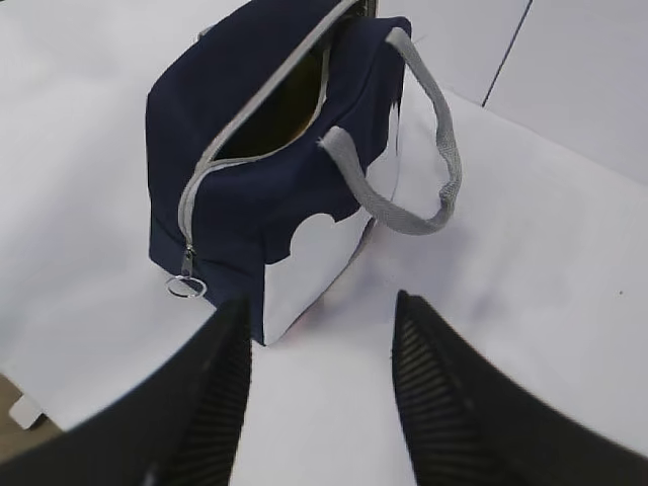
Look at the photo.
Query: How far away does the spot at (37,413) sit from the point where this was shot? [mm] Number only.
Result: 379
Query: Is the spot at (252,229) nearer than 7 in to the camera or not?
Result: no
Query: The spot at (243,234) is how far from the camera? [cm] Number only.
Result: 30.7
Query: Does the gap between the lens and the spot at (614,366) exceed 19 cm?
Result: yes
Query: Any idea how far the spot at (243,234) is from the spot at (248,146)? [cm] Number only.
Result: 6.5
